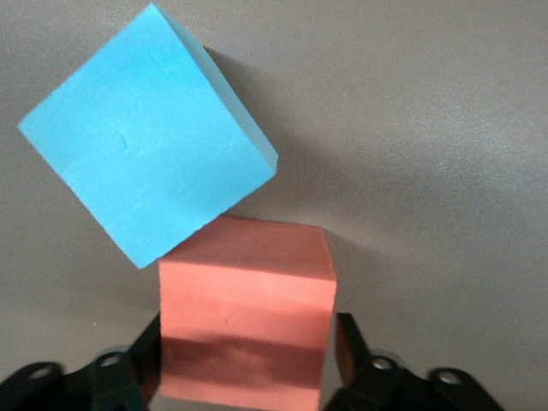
- How far are the tips of the gripper jaws from the matte orange foam cube at x=248, y=286? Measure in cm. Just the number.
= 6.0
